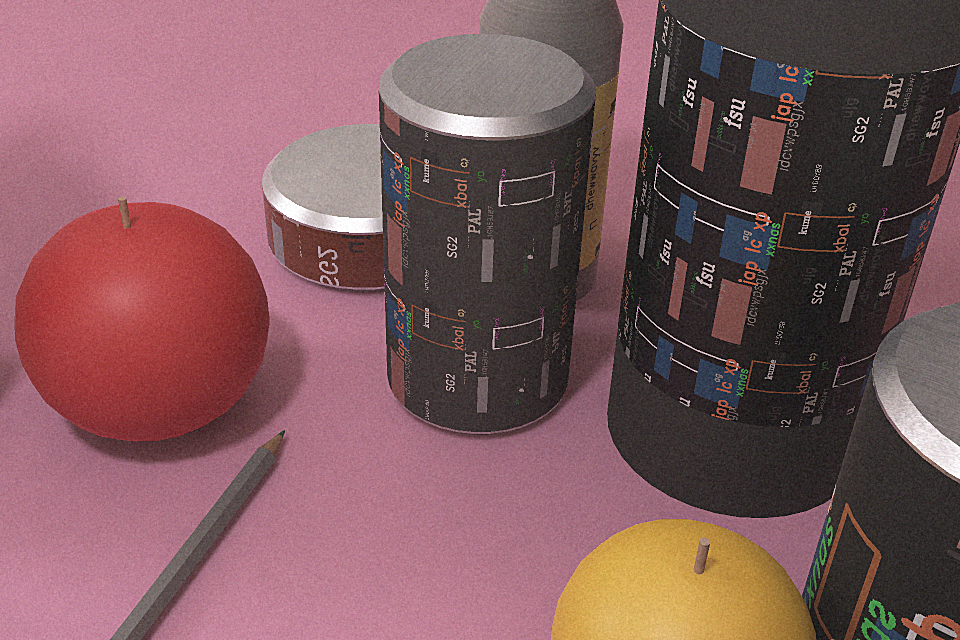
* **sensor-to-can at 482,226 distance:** 0.341 m
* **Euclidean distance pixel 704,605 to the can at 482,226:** 0.131 m
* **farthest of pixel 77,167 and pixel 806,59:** Pixel 77,167
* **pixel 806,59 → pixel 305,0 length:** 0.481 m
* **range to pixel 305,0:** 0.700 m
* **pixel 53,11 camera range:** 0.677 m
